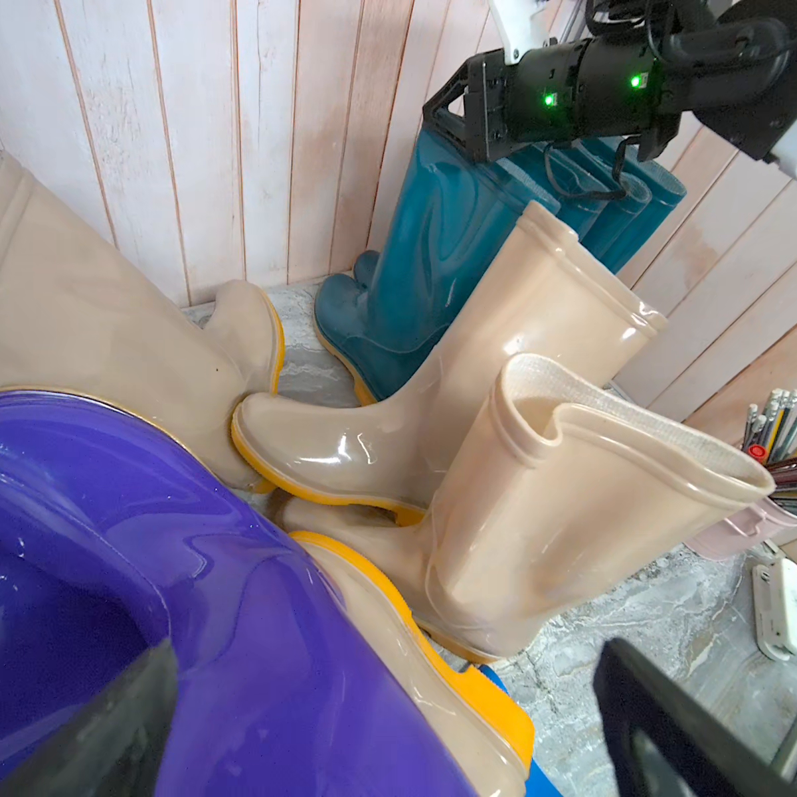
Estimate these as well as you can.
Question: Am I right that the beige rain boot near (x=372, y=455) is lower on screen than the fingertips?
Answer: No.

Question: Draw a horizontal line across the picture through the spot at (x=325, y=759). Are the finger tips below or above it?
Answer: The finger tips appear above the spot at (x=325, y=759) in the picture.

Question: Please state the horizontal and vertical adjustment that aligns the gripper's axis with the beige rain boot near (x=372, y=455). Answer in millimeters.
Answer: Move 11 mm left and 112 mm down.

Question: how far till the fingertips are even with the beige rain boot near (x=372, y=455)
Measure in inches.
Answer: Approximately 9.8 in.

